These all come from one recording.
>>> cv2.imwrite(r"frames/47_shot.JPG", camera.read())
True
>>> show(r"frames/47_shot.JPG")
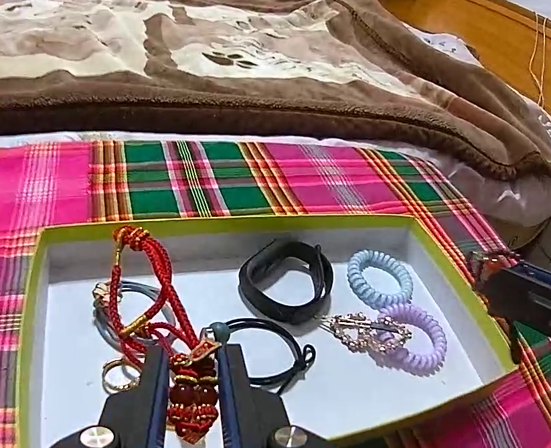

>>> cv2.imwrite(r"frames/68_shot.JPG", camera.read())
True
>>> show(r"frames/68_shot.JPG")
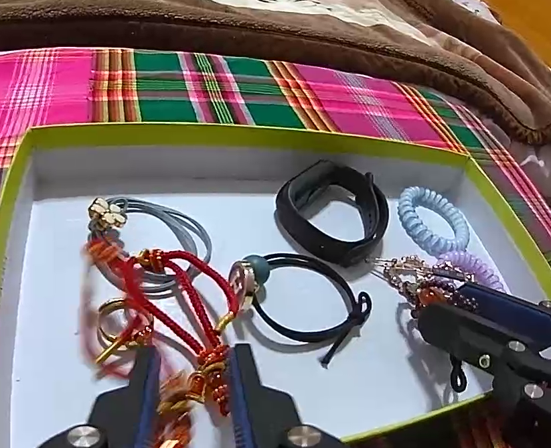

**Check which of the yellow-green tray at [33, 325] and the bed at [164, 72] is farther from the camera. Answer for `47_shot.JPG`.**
bed

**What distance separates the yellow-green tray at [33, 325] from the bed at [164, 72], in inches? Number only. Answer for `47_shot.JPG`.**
23.9

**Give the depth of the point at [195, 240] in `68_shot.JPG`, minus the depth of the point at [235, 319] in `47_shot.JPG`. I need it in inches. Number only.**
-2.1

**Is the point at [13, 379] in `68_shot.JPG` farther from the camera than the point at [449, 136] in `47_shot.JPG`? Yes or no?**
no

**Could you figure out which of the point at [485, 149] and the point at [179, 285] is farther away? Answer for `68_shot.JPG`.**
point at [485, 149]

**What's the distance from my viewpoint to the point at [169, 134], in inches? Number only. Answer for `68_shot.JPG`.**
7.6

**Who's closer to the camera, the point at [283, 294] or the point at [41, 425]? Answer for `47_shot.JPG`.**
point at [41, 425]

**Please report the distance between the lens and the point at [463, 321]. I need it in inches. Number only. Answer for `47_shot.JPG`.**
10.7

